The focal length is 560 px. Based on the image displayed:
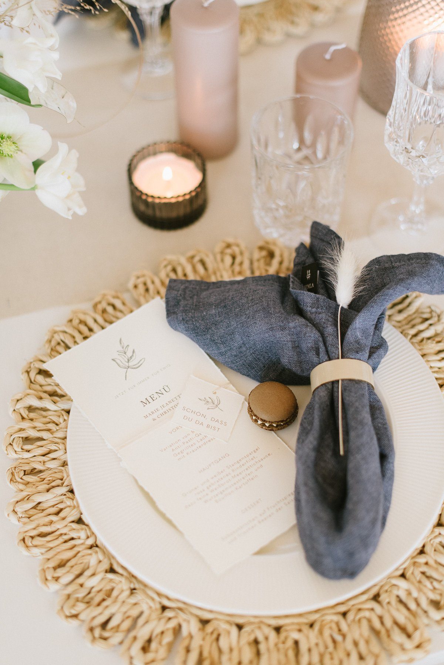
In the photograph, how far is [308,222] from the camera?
0.74 m

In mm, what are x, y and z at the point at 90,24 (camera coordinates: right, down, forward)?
(-237, -554, 1005)

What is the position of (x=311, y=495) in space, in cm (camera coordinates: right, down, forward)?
(7, 13, 45)

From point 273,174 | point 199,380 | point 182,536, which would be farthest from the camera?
point 273,174

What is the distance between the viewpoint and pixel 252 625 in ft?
1.49

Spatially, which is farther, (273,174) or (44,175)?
(273,174)

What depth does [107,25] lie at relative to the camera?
1011 millimetres

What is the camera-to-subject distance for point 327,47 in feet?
2.54

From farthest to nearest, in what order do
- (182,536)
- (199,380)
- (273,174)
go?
(273,174), (199,380), (182,536)

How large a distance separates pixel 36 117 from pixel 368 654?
0.74 meters

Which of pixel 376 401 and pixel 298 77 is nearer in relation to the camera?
pixel 376 401

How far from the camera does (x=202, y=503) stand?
498mm

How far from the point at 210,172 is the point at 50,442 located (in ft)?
1.58

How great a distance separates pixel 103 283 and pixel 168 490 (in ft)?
1.07

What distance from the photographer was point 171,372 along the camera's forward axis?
593 mm

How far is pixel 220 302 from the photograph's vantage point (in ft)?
1.94

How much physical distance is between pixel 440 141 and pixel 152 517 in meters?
0.50

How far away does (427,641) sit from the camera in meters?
0.45

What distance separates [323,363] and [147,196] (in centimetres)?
36

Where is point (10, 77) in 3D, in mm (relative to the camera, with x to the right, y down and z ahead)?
(-216, -260, 569)

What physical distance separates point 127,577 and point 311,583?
158 mm

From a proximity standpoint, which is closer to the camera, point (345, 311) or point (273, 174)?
point (345, 311)

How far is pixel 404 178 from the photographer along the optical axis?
84 centimetres
